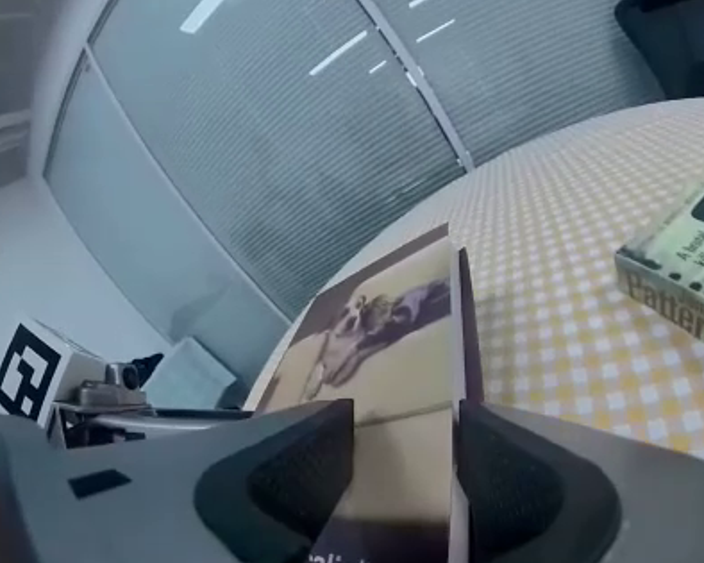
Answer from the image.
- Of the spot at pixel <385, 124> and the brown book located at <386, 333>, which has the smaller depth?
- The brown book located at <386, 333>.
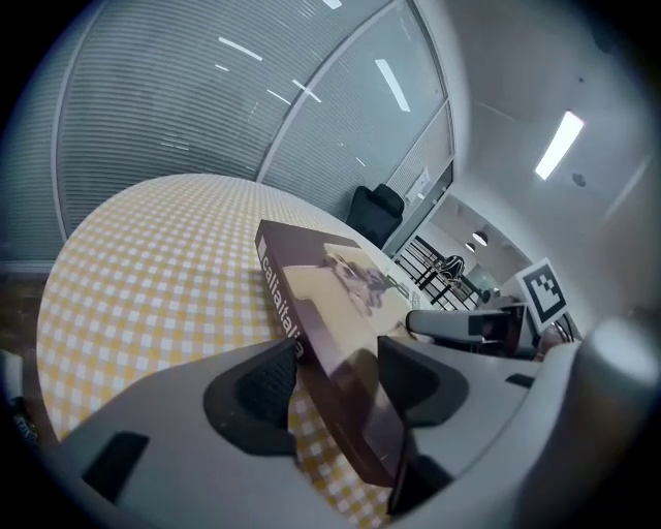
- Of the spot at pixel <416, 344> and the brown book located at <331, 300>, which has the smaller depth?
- The spot at pixel <416, 344>.
